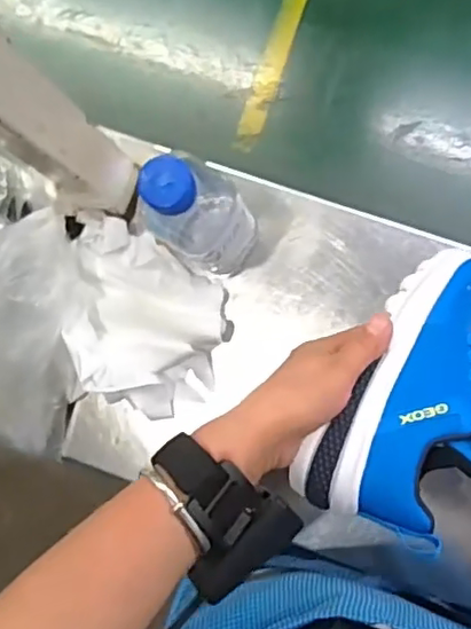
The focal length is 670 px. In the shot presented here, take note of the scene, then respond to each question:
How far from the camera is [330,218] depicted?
1.764 feet

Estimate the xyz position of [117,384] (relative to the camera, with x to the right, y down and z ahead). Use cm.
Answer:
(-9.0, 5.4, 52.4)

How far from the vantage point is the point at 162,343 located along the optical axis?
20.53 inches

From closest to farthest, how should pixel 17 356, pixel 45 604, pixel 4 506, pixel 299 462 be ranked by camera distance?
pixel 45 604 < pixel 299 462 < pixel 17 356 < pixel 4 506

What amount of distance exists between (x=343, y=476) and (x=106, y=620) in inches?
5.93

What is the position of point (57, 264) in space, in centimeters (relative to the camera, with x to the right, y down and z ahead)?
(-13.3, -3.7, 52.7)

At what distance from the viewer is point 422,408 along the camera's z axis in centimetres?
39.0

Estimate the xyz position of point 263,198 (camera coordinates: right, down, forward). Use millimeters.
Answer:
(23, -93, 553)

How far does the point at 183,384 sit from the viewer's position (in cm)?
55.0

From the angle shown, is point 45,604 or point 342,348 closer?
point 45,604

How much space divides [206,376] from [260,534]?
0.181m

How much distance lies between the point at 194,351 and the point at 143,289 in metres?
0.062

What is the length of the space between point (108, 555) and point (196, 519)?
0.151 ft

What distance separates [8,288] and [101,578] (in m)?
0.257

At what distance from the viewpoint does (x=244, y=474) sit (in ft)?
1.156

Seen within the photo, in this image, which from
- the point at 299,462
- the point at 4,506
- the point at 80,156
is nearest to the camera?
the point at 299,462

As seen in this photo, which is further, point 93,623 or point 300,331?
point 300,331

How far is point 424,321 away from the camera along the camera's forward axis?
413 millimetres

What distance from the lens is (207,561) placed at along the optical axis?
36.7cm

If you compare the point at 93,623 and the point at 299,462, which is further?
the point at 299,462

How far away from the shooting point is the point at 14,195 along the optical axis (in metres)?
0.580

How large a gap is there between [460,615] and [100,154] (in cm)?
42.6

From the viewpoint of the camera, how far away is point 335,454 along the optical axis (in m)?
0.382
